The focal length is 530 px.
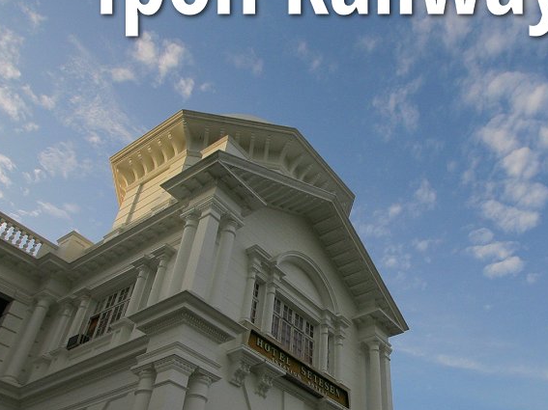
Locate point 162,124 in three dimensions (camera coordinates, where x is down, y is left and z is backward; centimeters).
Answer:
(-285, 392, -2075)

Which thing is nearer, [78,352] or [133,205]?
[78,352]

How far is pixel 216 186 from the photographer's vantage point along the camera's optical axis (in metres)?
13.7

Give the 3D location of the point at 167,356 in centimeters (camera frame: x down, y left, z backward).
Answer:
(299, 203, -1048)

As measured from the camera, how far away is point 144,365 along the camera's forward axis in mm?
10763

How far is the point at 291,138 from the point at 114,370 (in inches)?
394

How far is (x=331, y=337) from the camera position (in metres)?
16.3

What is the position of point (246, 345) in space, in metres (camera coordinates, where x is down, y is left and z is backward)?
(3.23, 0.58, -11.98)

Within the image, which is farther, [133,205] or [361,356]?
[133,205]

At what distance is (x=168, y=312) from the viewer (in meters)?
11.1

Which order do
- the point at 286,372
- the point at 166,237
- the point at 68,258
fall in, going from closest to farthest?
the point at 286,372 → the point at 166,237 → the point at 68,258

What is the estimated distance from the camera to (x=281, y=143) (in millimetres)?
19104

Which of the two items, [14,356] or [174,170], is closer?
[14,356]

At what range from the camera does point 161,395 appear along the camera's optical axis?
10039mm

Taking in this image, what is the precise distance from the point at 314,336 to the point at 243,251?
12.7 feet

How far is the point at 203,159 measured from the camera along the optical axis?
1388cm

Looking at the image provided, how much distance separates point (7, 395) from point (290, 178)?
9.43 metres

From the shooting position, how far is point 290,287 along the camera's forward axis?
15.6 m

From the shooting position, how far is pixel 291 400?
42.5 feet

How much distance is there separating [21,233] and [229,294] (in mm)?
8083

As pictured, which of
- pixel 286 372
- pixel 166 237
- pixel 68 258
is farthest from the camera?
pixel 68 258

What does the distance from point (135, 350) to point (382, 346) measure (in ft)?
28.5

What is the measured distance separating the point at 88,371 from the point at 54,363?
2.79 metres
